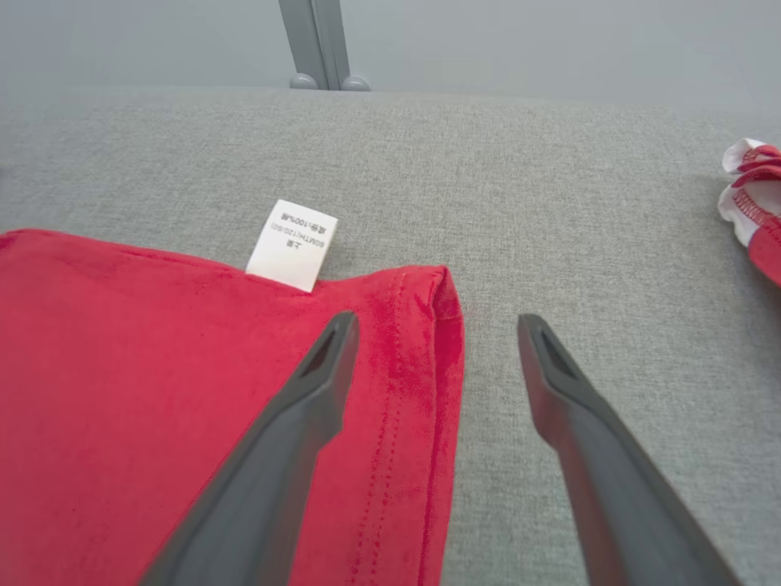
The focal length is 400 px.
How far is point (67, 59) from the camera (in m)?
0.56
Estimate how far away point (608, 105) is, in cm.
26.6
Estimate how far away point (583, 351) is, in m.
0.15
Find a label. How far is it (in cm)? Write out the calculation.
Location: (291, 244)
Endpoints: (278, 281), (307, 207)
Apparent size = sqrt((307 - 278)^2 + (281 - 207)^2) = 79 px
Physical size: about 3.1 cm
Distance from the camera = focal length * physical size / apparent size = 400 * 3.1 / 79 = 15.7 cm
